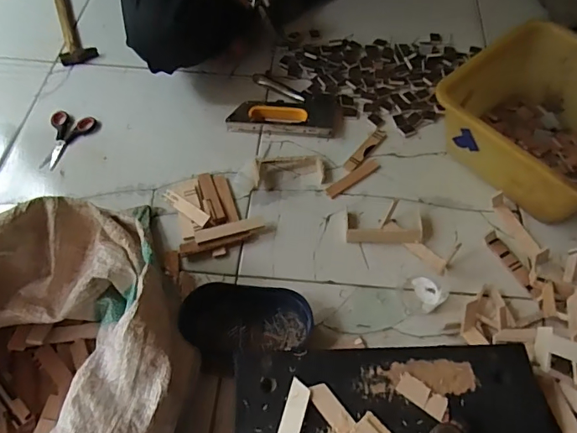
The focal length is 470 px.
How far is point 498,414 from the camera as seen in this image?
16.53 inches

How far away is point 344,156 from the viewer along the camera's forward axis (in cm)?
74.0

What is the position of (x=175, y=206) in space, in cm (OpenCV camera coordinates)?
(-16.4, -1.5, 68.6)

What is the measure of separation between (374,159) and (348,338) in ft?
0.959

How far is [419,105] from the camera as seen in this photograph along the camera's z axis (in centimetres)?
78.7

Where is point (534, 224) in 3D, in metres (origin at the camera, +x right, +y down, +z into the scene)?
(0.351, 0.011, 0.672)

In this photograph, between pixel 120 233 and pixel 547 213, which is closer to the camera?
pixel 120 233

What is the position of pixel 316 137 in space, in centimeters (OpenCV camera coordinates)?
(4.5, -12.8, 76.0)

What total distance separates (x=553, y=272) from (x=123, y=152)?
2.133 feet

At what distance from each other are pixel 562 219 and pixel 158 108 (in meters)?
0.641

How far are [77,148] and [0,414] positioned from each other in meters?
0.401

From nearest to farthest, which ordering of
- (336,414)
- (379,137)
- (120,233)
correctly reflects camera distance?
(336,414) → (120,233) → (379,137)

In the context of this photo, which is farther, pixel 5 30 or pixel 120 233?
pixel 5 30

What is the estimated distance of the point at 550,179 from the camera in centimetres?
58.3

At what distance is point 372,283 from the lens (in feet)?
2.064

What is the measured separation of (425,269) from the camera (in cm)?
62.7

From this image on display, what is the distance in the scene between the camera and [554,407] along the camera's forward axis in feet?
1.519

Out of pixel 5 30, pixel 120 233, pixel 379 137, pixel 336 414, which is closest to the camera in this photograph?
pixel 336 414

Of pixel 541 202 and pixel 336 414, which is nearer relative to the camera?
pixel 336 414

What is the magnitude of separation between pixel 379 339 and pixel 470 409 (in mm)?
174

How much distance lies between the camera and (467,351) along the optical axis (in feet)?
1.467

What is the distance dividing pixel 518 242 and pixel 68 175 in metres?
0.668

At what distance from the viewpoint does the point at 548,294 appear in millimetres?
551
